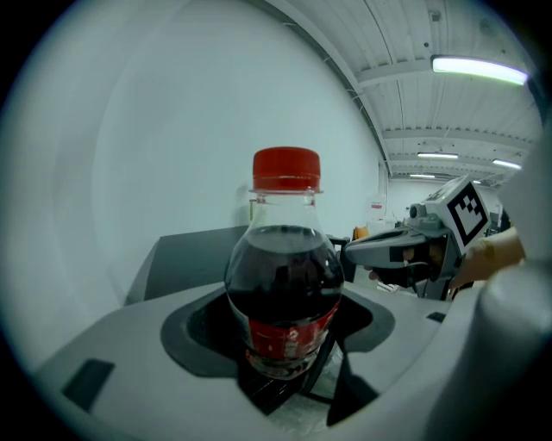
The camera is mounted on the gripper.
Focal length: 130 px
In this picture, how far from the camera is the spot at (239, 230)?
Approx. 0.438 metres.
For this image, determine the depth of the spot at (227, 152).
Approx. 0.430 metres.
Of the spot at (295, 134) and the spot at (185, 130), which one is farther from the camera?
The spot at (295, 134).
